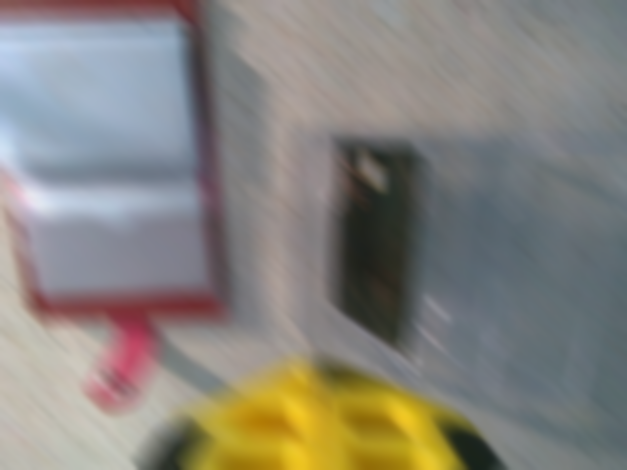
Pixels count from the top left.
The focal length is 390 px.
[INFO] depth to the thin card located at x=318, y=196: 19.3cm
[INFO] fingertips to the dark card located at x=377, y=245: 8.0cm
